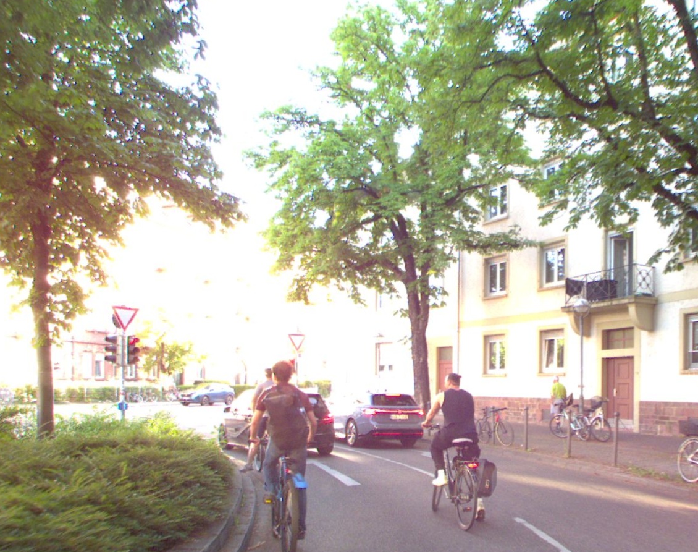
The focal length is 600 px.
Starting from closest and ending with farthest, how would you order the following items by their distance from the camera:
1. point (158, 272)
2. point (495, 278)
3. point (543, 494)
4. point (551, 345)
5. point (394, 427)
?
point (543, 494), point (394, 427), point (551, 345), point (495, 278), point (158, 272)

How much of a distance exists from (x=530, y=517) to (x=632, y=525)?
3.83ft

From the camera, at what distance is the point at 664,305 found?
52.3 feet

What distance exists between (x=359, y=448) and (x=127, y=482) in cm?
941

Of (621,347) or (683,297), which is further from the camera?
(621,347)

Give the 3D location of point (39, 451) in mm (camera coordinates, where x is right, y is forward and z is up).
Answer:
(-3492, 7437, -2044)

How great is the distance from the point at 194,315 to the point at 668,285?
4335 cm

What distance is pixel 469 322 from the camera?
24.3 metres

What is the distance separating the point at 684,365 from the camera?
1499 cm

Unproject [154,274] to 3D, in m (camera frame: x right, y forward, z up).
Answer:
(-16.58, 58.20, -0.32)

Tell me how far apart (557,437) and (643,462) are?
4.79 meters

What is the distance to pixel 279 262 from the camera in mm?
21408

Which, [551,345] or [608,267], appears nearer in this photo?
[608,267]

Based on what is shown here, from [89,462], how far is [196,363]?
56.5 metres

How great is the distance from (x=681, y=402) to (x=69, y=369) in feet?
149

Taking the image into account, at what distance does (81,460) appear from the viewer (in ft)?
20.8

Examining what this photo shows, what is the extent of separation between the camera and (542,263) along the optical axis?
21.3 m

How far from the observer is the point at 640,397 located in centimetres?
1633

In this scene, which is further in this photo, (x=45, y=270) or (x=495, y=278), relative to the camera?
(x=495, y=278)

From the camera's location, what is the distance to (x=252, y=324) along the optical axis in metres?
69.3

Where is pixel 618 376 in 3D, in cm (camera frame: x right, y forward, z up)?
(856, 1760, -302)

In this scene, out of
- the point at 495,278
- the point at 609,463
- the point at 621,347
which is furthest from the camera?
the point at 495,278

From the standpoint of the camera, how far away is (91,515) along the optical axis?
13.4ft
